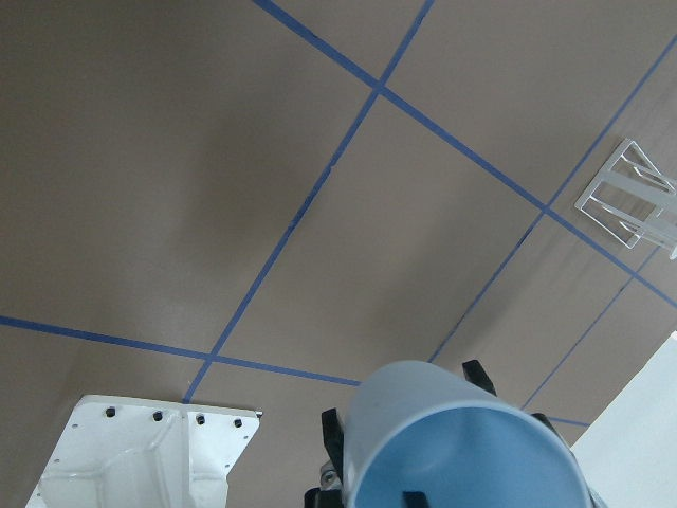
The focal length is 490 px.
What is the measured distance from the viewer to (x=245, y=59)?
46.9cm

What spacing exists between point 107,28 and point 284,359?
461 mm

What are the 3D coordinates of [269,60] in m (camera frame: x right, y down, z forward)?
(-0.068, -0.191, 0.479)

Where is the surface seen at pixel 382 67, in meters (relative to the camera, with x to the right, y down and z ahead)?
(0.047, -0.207, 0.536)

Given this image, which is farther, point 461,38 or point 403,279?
point 403,279

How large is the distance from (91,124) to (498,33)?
1.496ft

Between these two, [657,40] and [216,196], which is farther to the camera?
[657,40]

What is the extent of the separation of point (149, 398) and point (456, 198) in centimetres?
48.7

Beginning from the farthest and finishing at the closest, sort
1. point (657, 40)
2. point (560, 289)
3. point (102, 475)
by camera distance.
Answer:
point (560, 289) > point (657, 40) > point (102, 475)

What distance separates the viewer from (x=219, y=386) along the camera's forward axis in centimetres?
67.2

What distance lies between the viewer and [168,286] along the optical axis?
1.832 feet

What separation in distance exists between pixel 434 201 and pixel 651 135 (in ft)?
1.405

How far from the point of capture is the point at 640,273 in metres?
1.041

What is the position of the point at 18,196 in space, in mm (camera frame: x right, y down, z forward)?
(-289, -55, 443)

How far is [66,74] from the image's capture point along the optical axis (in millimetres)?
412

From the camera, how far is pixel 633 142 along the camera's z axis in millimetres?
789

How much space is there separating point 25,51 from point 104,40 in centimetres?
6.0

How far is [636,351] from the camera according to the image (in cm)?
125.1

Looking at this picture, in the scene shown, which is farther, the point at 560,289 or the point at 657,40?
the point at 560,289

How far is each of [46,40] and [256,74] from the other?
0.583ft

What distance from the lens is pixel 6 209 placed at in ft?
1.458

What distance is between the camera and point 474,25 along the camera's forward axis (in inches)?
22.03

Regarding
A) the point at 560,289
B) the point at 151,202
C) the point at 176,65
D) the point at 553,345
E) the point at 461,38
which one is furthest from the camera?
the point at 553,345
